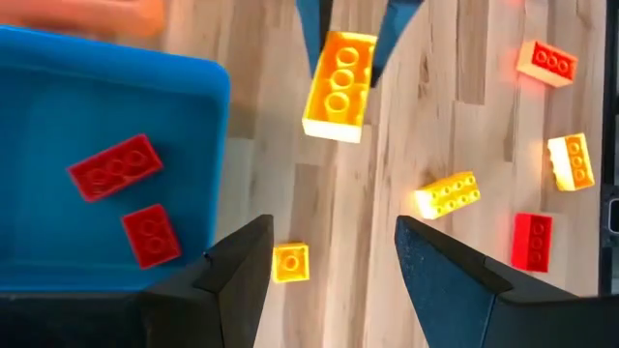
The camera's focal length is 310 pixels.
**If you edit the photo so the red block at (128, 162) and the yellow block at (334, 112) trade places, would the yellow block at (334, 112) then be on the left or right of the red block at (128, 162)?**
Left

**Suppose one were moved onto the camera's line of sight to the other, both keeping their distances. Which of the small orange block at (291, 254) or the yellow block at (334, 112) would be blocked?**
The small orange block

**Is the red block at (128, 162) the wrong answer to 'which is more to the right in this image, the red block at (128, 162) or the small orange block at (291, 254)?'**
Yes

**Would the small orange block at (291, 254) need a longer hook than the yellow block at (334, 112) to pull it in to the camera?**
Yes

